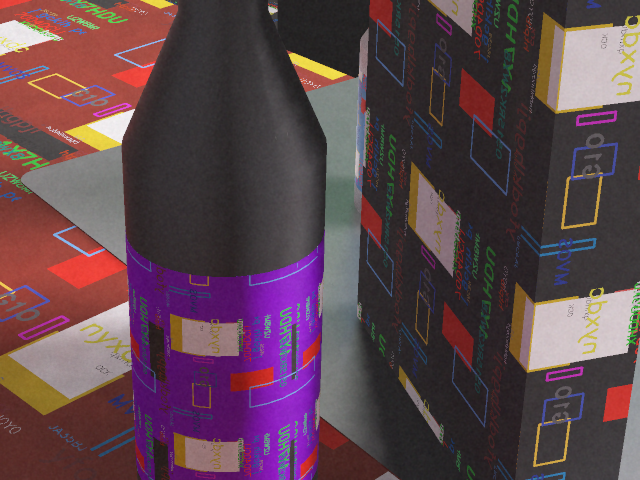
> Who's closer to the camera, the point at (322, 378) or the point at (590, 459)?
the point at (590, 459)
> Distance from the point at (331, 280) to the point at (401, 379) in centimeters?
10.6 centimetres
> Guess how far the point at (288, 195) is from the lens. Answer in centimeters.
52.3 centimetres
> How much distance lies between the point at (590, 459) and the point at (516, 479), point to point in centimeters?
3.4 centimetres
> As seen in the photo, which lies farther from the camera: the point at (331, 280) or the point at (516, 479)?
the point at (331, 280)
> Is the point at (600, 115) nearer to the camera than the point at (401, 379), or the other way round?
the point at (600, 115)
